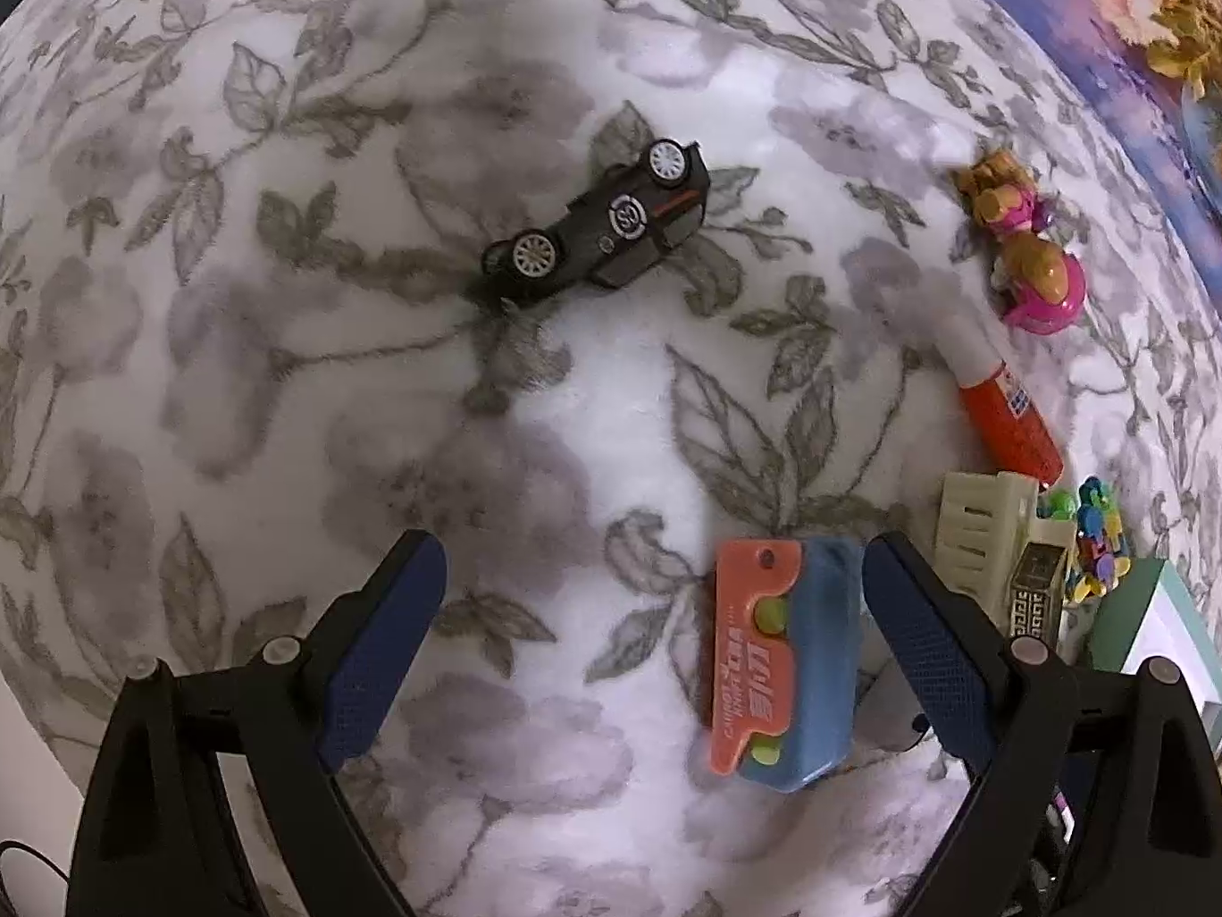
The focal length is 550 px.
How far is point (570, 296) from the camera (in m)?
0.153
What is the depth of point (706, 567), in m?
0.148
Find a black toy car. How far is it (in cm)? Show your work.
Location: (620, 229)
Opposite edges: (578, 196), (632, 279)
Size in the image = sqrt((632 - 578)**2 + (279 - 196)**2) = 99 px
True size ~ 2.5 cm
Distance = focal length * true size / size in the image = 550 * 2.5 / 99 = 13.9 cm
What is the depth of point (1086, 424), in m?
0.195
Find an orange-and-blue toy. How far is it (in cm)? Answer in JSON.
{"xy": [789, 600], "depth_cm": 12.2}
